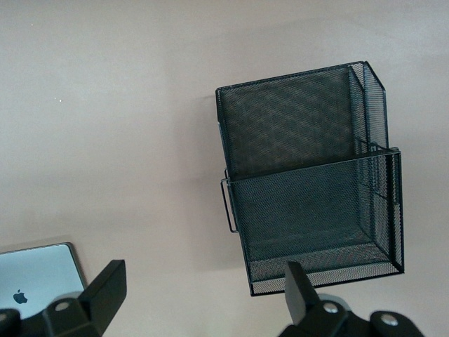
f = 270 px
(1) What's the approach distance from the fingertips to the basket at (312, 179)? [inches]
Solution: Roughly 15 in.
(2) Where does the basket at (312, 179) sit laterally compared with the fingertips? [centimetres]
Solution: About 19 cm right.
